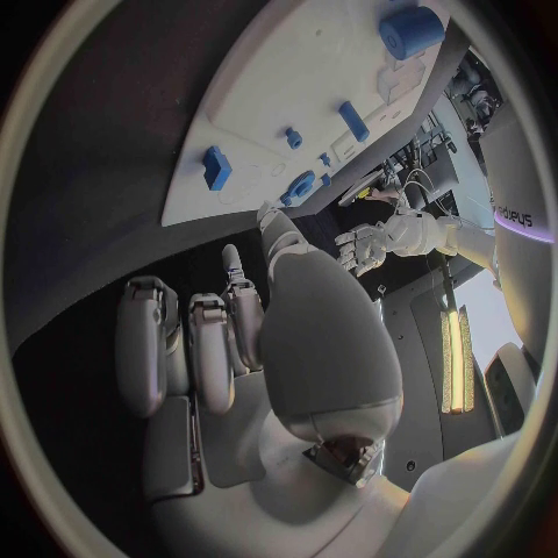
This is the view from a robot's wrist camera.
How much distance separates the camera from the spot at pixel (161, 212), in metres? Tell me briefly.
Roughly 0.13 meters from the viewpoint.
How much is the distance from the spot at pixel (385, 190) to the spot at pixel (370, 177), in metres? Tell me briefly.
Around 0.24 meters.
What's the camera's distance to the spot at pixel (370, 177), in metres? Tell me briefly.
Estimated at 1.35 meters.
